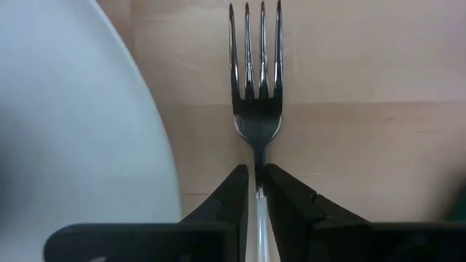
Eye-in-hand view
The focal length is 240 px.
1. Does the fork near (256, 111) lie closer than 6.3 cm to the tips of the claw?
Yes.
